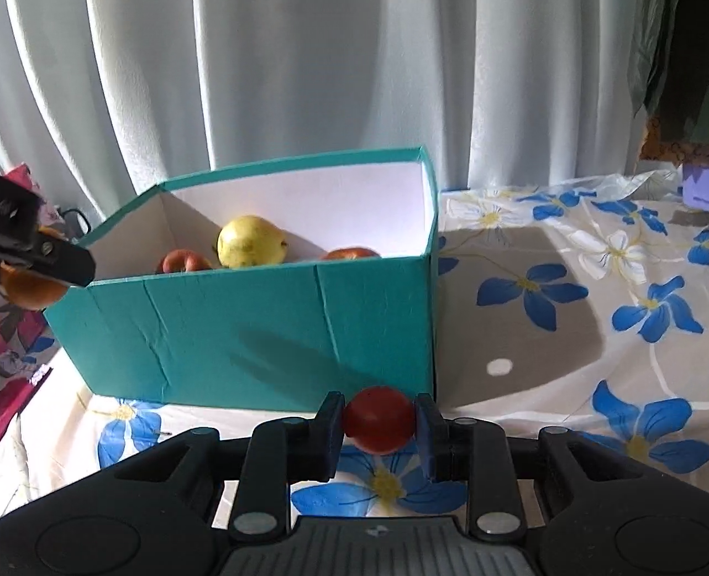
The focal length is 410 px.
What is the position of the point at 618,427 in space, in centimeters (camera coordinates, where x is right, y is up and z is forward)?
(16.1, -8.4, 20.4)

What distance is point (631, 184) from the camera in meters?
0.468

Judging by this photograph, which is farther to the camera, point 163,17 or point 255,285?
point 163,17

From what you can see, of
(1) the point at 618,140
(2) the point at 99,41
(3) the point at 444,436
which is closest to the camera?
(3) the point at 444,436

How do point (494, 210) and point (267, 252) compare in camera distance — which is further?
point (494, 210)

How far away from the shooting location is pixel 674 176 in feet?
1.433

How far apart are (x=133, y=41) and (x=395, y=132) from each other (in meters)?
0.370

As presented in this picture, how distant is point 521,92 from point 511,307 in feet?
0.994

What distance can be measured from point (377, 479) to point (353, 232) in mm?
254

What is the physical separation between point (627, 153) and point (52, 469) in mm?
756

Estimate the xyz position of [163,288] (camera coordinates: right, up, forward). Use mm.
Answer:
(-106, 1, 212)

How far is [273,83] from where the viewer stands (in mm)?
459

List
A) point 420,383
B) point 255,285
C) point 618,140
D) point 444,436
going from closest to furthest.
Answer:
point 444,436, point 255,285, point 420,383, point 618,140

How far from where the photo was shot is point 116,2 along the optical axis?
361 mm

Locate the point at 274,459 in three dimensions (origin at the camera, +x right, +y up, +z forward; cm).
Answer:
(-1.6, -3.4, 7.7)

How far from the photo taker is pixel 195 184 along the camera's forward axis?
400 millimetres

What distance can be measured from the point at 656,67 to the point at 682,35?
0.149ft

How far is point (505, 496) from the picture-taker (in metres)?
0.061

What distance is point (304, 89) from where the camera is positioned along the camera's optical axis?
1.544 ft

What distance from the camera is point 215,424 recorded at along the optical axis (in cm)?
25.7

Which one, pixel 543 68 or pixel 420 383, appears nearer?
pixel 420 383

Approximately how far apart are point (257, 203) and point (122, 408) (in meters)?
0.234

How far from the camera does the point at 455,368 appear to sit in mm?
274
